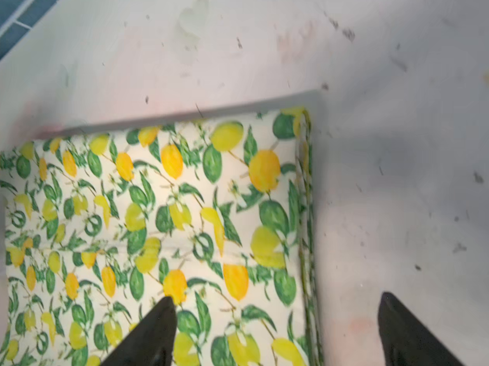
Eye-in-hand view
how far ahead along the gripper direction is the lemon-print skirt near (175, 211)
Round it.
10 centimetres

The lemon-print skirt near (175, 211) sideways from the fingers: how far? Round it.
7 centimetres to the left

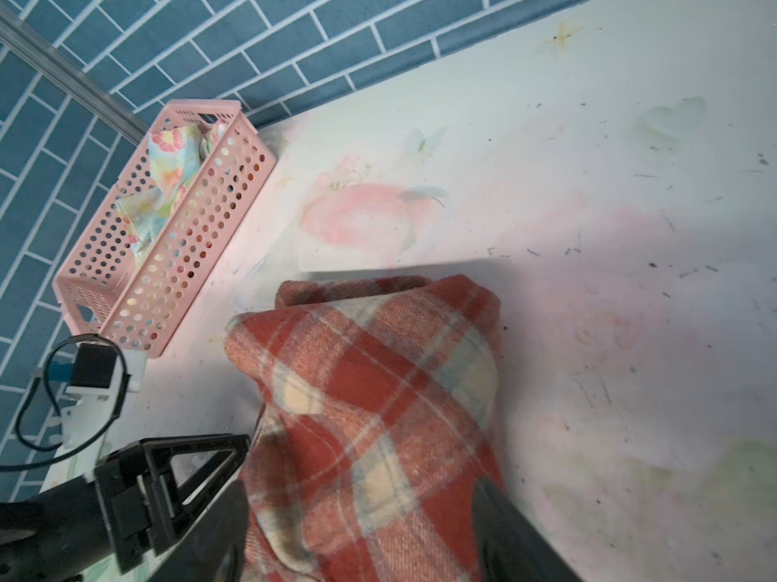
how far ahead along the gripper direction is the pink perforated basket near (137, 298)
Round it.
30 centimetres

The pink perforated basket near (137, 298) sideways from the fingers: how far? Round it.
26 centimetres to the left

